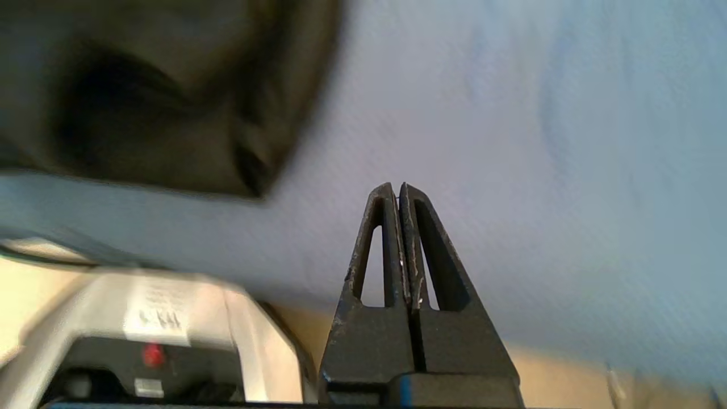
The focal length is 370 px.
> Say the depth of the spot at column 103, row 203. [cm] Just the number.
29.2
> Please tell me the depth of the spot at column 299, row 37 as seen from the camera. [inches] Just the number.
11.1
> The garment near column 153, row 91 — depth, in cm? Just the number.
26.0
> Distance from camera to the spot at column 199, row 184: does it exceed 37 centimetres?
no
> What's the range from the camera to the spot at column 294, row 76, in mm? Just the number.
277
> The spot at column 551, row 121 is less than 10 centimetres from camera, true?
no
